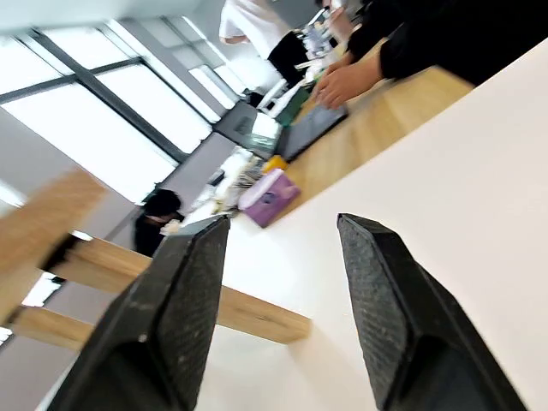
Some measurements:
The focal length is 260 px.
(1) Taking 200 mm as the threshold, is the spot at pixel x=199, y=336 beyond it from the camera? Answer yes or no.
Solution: No.
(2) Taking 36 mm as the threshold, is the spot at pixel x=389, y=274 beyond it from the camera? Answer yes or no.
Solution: Yes.
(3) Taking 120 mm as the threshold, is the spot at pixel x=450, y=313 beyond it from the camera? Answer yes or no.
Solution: No.
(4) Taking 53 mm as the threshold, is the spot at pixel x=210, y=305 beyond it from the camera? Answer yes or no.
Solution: Yes.
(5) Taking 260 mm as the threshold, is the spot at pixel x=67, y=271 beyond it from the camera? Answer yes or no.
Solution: No.
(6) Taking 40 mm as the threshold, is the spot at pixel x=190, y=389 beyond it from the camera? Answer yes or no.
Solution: Yes.
